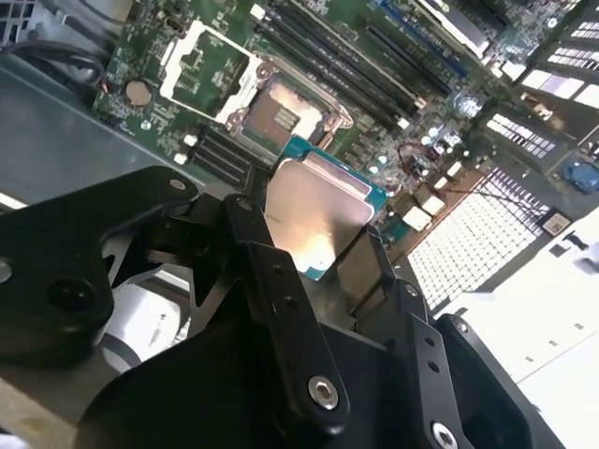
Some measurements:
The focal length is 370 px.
Input: Which is the closer of the two, the spot at pixel (525, 169) or the spot at pixel (16, 351)? Reply in plain English.
Output: The spot at pixel (16, 351), I think.
Input: Along the viewing direction, how far away is the spot at pixel (166, 235) in cm? Reply in plain English.
Output: Estimated at 9.5 centimeters.
Input: which is deeper the spot at pixel (332, 415) or the spot at pixel (416, 58)
Reply in plain English.
Output: I'd go with the spot at pixel (416, 58).
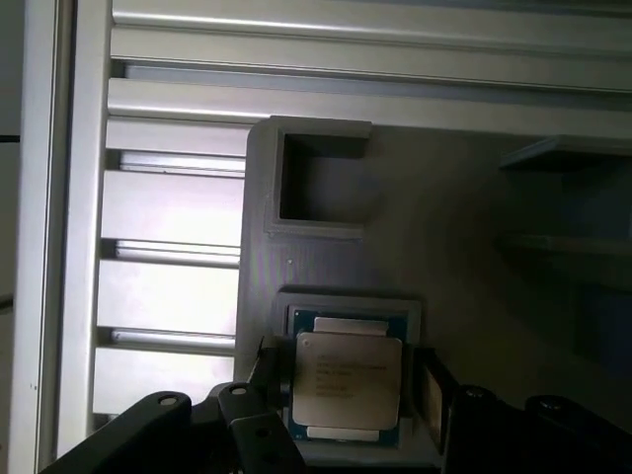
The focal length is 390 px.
Input: Along the viewing direction, how far away is the spot at pixel (352, 265) in cm? Reply in plain English.
Output: Estimated at 16.6 centimeters.
Input: which is deeper the spot at pixel (251, 62) or the spot at pixel (316, 126)
Reply in plain English.
Output: I'd go with the spot at pixel (251, 62).
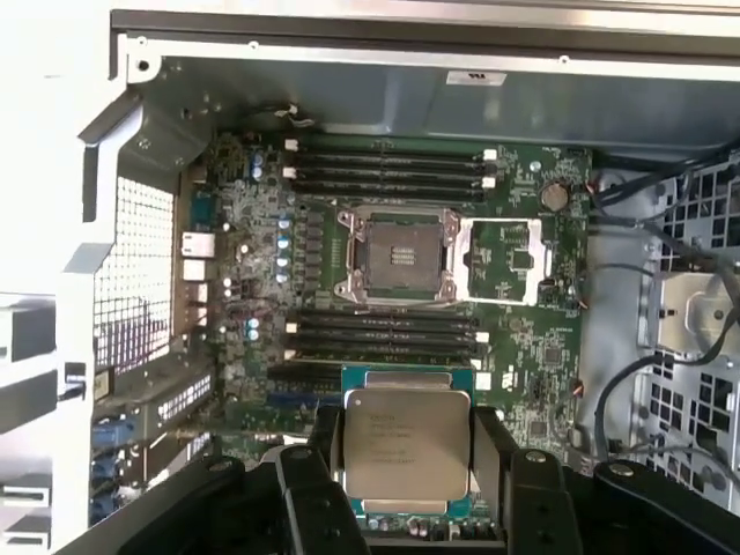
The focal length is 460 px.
Input: Along the viewing direction, how far away is the spot at pixel (402, 172) in cm? Reply in plain English.
Output: Estimated at 35.1 centimeters.
Input: which is deeper the spot at pixel (430, 156) or the spot at pixel (667, 311)
Reply in plain English.
Output: I'd go with the spot at pixel (430, 156).
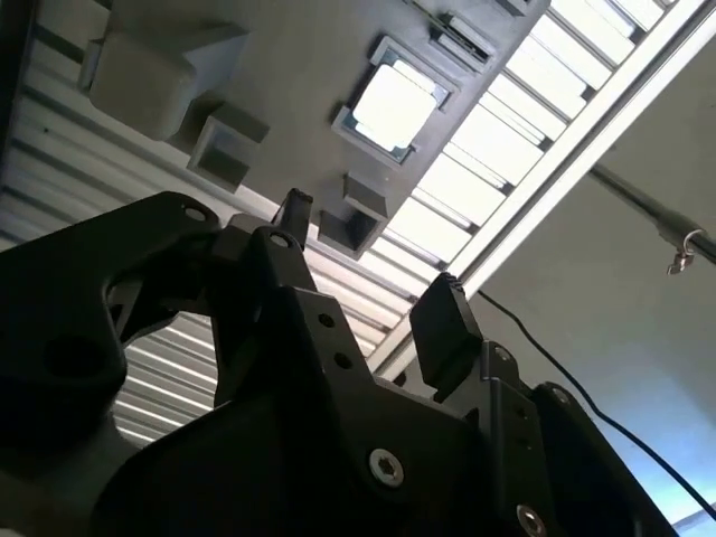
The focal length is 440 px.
Input: Along the viewing direction, how far away is the spot at pixel (172, 243) in cm? Reply in plain English.
Output: Estimated at 9.2 centimeters.
Input: which is deeper the spot at pixel (329, 364) or the spot at pixel (248, 52)
Reply in plain English.
Output: I'd go with the spot at pixel (248, 52).
